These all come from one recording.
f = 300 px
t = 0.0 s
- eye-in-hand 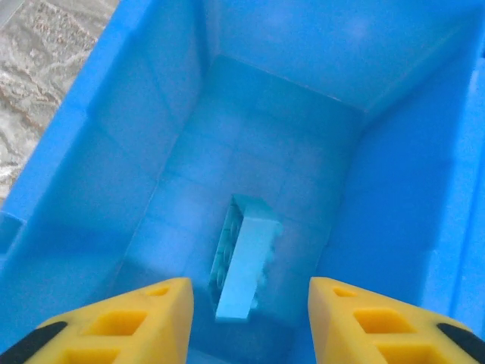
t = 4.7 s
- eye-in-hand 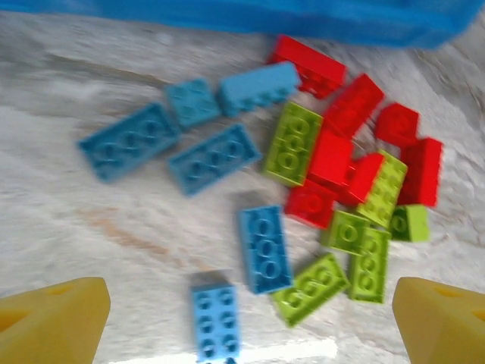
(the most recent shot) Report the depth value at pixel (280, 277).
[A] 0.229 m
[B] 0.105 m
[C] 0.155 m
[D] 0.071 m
A
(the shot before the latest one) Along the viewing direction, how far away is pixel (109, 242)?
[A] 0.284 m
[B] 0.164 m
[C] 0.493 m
B
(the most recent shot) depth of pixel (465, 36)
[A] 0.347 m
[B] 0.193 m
A
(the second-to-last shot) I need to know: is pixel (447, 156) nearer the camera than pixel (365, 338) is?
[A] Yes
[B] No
B
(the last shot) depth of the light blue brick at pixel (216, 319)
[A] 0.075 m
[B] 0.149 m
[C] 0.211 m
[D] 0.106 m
C
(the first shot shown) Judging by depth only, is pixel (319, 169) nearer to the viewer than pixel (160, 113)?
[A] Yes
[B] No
B
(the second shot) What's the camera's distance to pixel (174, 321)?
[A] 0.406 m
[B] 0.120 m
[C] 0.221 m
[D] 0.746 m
C
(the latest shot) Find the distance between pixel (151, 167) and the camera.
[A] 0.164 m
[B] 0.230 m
B
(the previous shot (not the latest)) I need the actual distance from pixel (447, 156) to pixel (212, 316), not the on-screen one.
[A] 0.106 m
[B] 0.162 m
B
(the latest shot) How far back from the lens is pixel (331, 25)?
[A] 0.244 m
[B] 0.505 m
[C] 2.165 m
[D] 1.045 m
A
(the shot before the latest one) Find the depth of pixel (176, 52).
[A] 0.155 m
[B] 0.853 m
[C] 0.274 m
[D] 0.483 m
A
